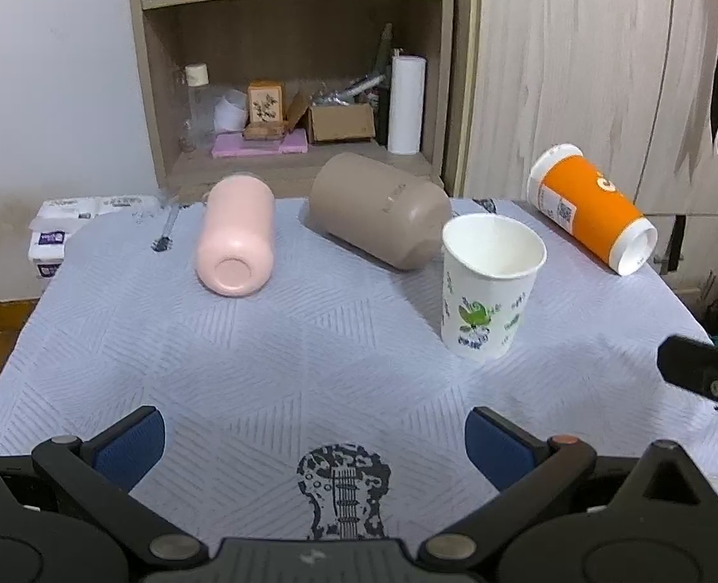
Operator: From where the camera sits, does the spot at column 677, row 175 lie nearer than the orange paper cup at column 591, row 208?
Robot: nope
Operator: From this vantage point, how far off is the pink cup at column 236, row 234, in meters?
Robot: Approximately 0.332 meters.
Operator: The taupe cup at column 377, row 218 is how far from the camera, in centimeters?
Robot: 36.5 centimeters, roughly.
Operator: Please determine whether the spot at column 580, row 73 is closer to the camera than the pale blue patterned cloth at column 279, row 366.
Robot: nope
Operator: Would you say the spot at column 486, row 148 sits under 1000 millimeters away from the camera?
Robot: yep
